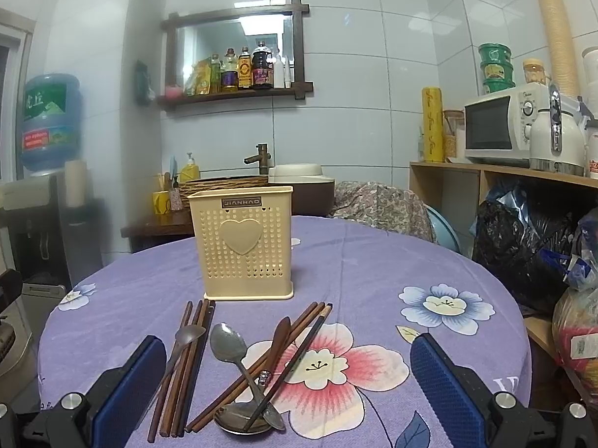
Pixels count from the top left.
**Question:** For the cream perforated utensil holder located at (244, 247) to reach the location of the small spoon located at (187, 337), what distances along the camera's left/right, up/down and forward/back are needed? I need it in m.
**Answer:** 0.055 to the left, then 0.102 down, then 0.087 back

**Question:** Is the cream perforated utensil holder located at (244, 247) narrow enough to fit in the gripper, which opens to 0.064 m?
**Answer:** no

